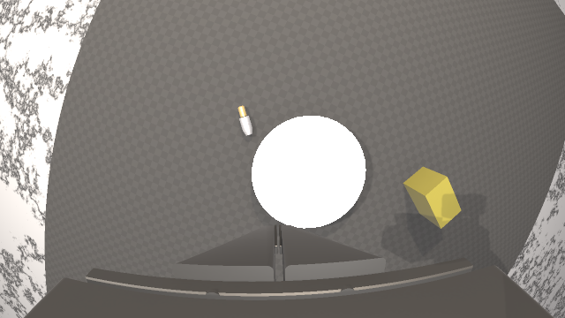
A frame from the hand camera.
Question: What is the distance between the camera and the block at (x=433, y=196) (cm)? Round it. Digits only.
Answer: 31

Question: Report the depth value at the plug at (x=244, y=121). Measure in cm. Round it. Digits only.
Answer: 33

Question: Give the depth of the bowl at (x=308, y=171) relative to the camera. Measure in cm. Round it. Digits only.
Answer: 35

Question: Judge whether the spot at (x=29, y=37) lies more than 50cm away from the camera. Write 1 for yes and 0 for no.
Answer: 1

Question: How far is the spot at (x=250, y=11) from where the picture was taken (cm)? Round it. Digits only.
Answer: 31

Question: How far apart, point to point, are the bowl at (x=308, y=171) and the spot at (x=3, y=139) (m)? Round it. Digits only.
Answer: 1.61

